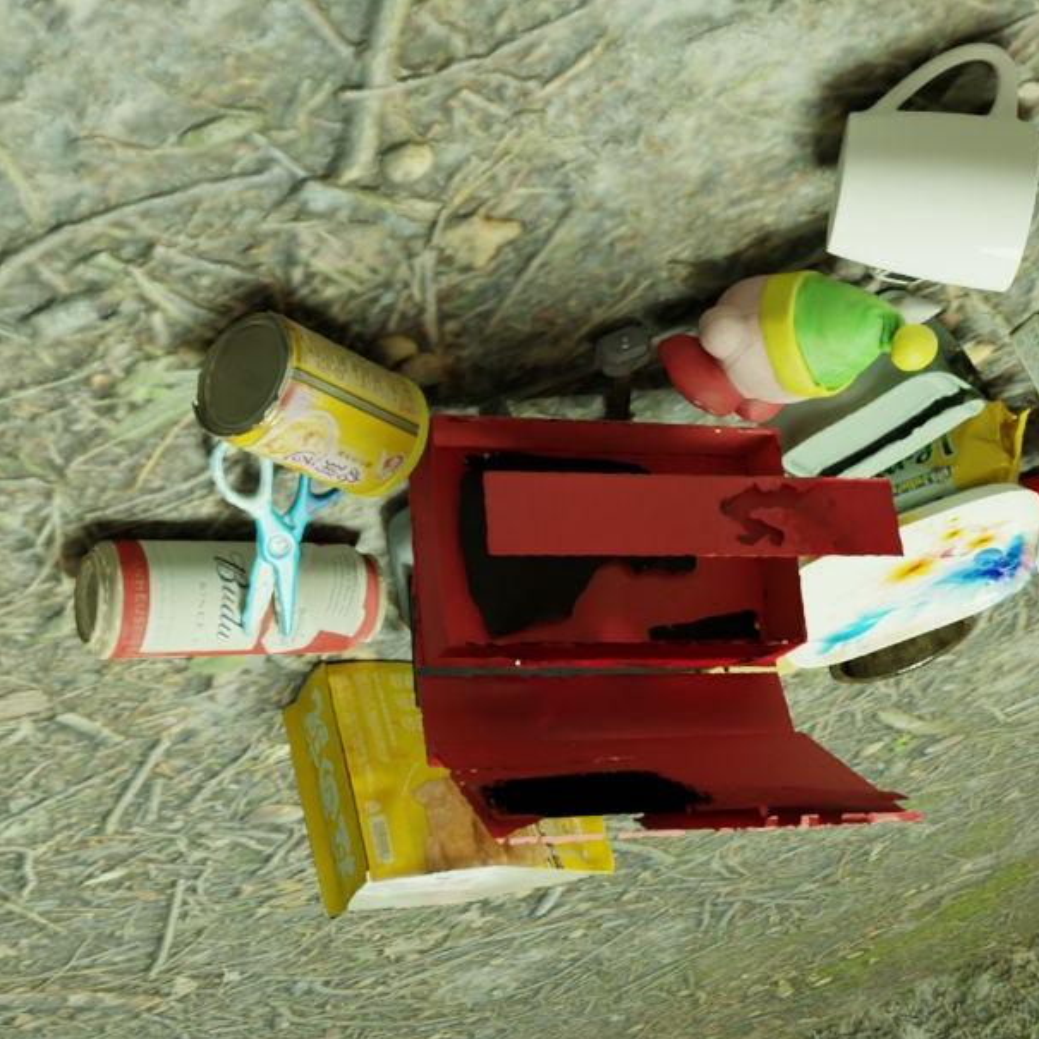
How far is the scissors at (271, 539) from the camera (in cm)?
87.2
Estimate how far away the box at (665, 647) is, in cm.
80.5
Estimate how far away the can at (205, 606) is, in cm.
91.6
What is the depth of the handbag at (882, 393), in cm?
94.8
